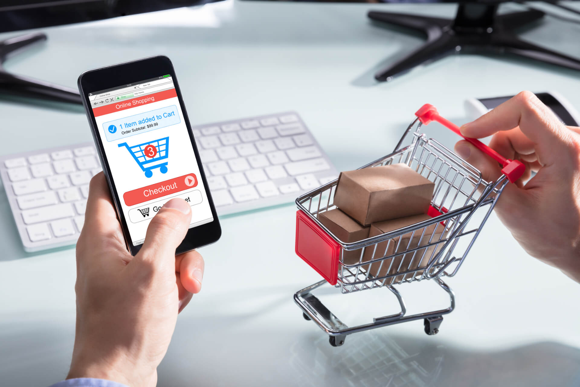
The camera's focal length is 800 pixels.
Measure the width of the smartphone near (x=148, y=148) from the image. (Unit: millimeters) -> ~63 millimeters
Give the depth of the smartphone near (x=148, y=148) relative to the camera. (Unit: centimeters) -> ~53 centimeters
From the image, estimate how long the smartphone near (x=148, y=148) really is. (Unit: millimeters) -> ~132 millimeters
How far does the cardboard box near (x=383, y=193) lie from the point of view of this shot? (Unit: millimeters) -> ~495 millimeters
